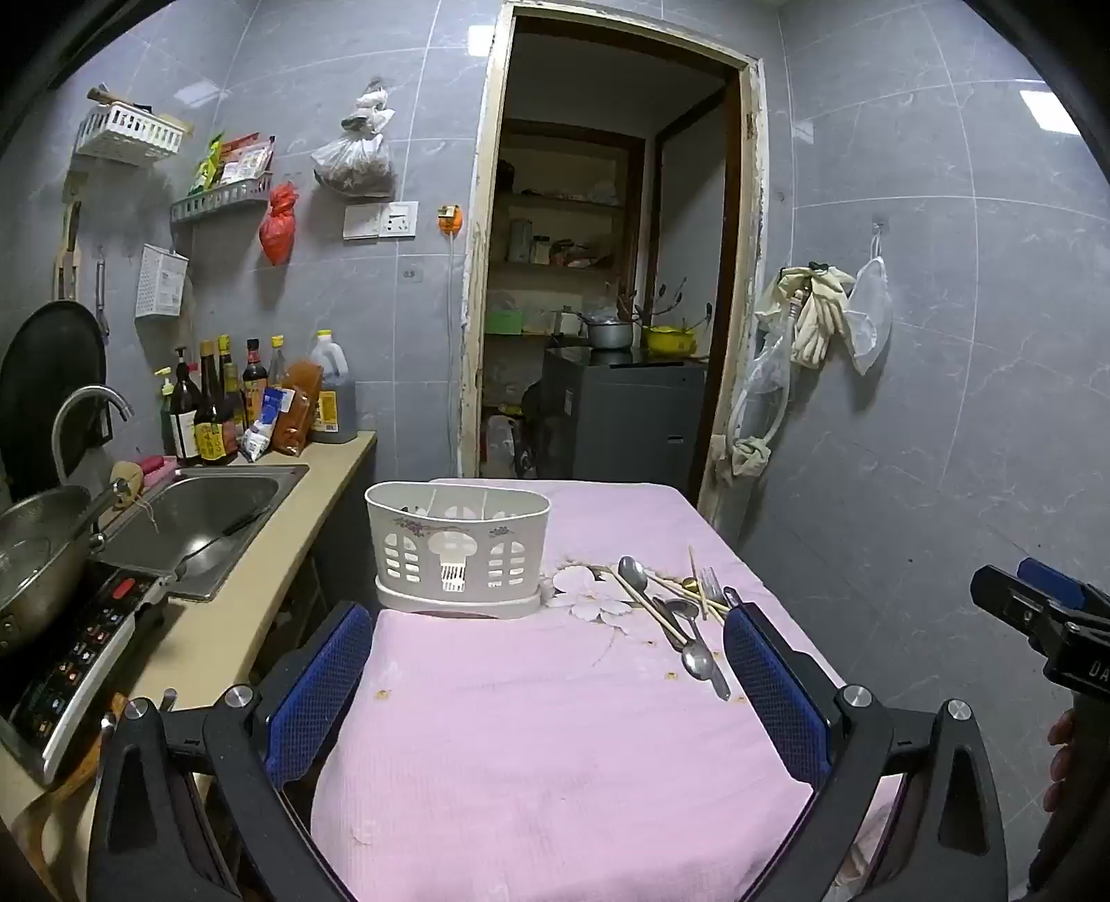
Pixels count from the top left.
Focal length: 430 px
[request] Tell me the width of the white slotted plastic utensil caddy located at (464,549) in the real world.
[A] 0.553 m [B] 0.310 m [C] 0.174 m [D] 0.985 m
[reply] [C]
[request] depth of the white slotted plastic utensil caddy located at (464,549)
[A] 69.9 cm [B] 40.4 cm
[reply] [B]
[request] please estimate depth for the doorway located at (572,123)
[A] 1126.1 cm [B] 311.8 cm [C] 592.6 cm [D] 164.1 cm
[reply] [D]
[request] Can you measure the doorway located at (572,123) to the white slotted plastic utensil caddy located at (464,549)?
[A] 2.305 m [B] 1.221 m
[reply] [A]
